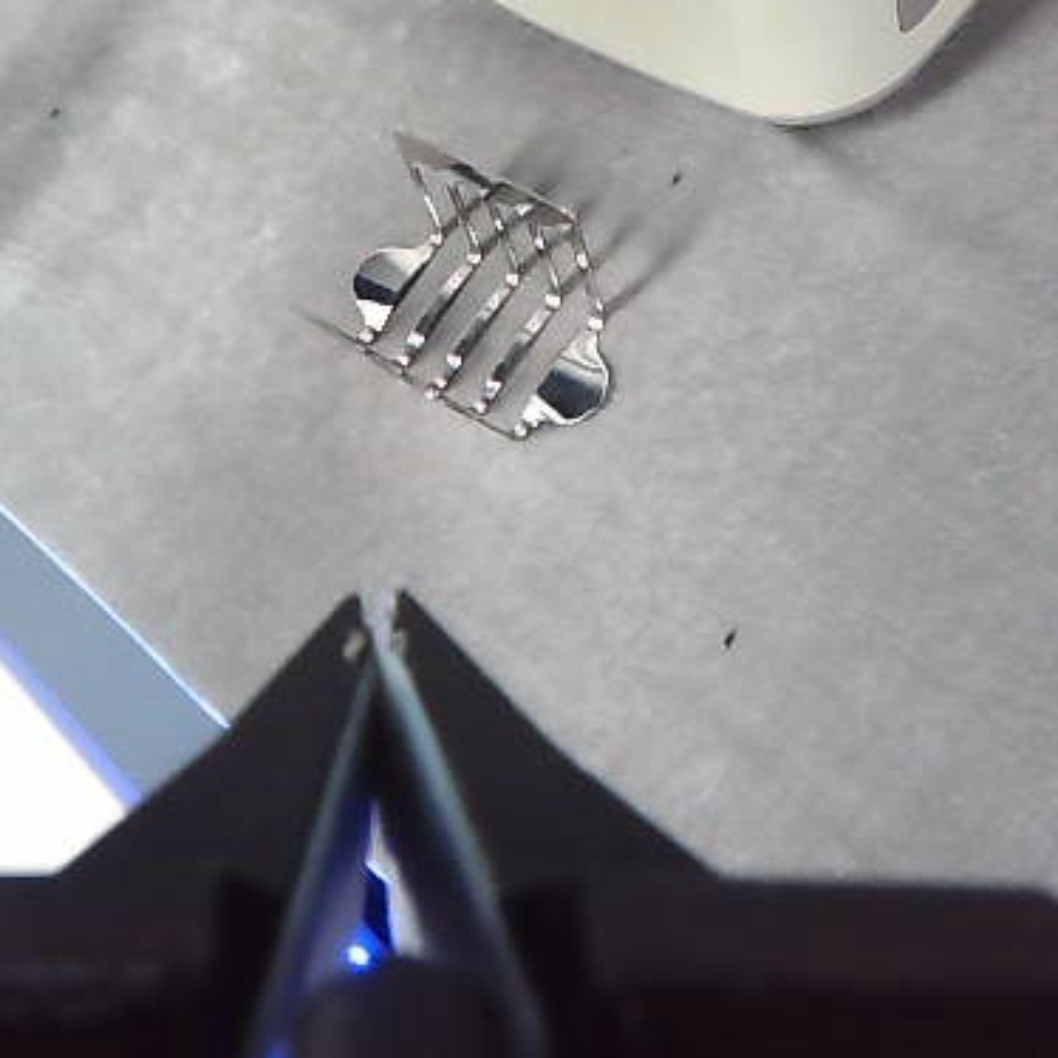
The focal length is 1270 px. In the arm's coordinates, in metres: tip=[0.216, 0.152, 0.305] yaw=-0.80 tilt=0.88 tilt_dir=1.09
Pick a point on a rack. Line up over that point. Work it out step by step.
Rack: at (490, 287)
Going straight down, the gripper lands at: (722, 898)
Offset right in the image ≈ -0.060 m
Offset up in the image ≈ 0.211 m
Image right, in the arm's axes = (cos(yaw), sin(yaw)) = (cos(-0.80), sin(-0.80)) = (0.697, -0.717)
Image up, in the arm's axes = (-sin(yaw), cos(yaw)) = (0.717, 0.697)
Move = offset right · image right + offset up · image up = -0.060 · (0.697, -0.717) + 0.211 · (0.717, 0.697) = (0.109, 0.190) m
New position = tip + move = (0.216, 0.152) + (0.109, 0.190) = (0.325, 0.342) m
Length of the move = √(0.109² + 0.190²) = 0.219 m
Lined up to begin with (within 0.02 m)? 0.219 ≥ 0.02, so no
